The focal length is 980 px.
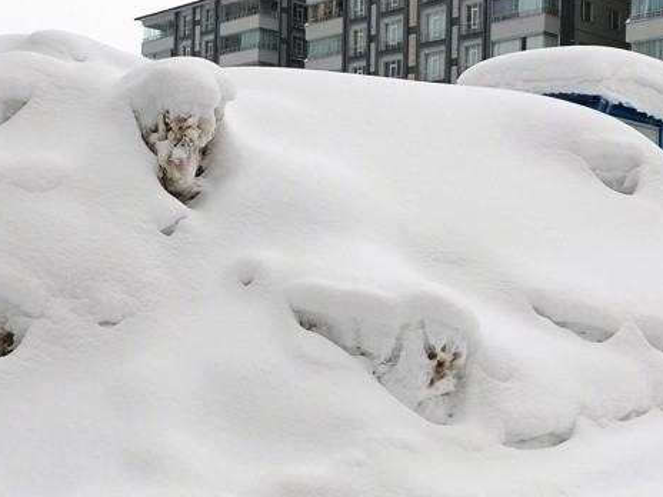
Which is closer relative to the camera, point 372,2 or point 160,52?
point 372,2

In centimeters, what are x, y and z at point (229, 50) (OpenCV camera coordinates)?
(-680, -1322, 6519)

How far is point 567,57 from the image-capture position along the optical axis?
15183 mm

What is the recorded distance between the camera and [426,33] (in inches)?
2146

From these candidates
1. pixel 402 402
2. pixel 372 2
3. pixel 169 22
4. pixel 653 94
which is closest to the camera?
pixel 402 402

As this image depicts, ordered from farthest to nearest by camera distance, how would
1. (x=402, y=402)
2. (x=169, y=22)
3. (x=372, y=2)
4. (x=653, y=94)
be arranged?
(x=169, y=22) > (x=372, y=2) > (x=653, y=94) > (x=402, y=402)

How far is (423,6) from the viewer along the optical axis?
54494 millimetres

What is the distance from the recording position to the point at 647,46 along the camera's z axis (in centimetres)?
4604

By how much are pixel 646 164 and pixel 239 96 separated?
12.5 ft

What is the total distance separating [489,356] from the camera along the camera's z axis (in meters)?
5.96

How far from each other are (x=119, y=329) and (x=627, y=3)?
169ft

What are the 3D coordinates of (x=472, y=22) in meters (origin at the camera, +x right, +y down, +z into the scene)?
(7.61, -12.23, 52.40)

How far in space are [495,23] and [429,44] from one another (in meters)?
4.53

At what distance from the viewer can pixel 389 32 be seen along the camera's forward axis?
56642mm

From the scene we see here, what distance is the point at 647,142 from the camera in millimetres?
9368

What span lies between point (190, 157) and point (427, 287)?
184 cm

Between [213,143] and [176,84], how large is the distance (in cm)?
61

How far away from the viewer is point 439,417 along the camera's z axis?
5783mm

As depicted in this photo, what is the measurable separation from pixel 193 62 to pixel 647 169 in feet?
14.9

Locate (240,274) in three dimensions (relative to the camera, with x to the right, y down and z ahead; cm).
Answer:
(-55, 16, 601)

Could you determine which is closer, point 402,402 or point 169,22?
point 402,402

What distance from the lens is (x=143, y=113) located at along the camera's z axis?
664 centimetres
